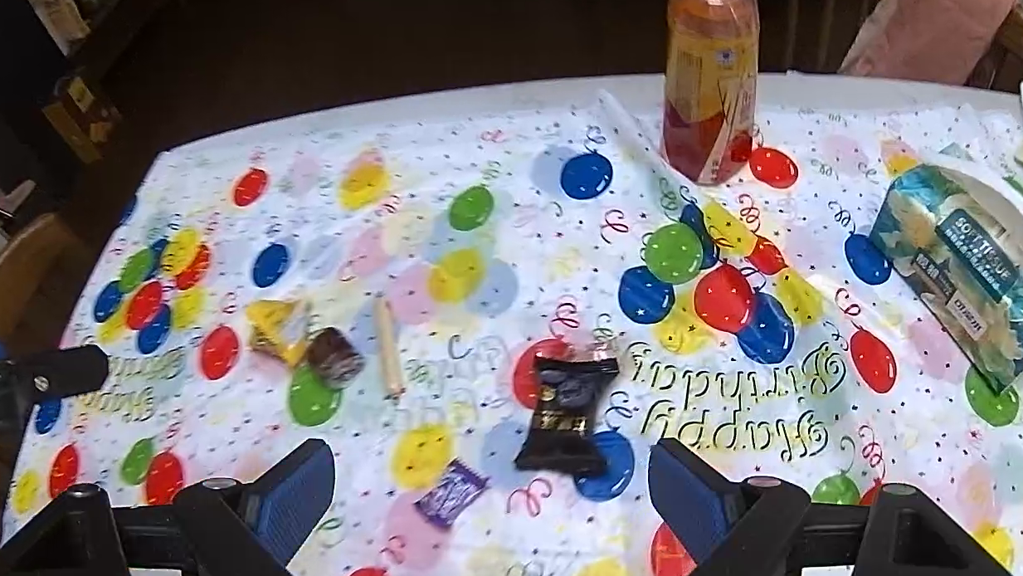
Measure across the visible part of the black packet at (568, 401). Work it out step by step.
True size ≈ 6.9 cm
Endpoints: (559, 472), (574, 361)
Size in pixels = √((574 − 559)² + (472 − 361)²) = 112 px
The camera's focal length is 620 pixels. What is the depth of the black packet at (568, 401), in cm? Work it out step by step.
Distance from the camera = focal length × true size ÷ size in pixels = 620 × 6.9 ÷ 112 = 38.2 cm
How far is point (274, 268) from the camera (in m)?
0.507
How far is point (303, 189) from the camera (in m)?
0.553
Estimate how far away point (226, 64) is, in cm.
212.7
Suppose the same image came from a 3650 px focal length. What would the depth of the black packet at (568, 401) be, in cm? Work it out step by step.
Distance from the camera = focal length × true size ÷ size in pixels = 3650 × 6.9 ÷ 112 = 224.9 cm
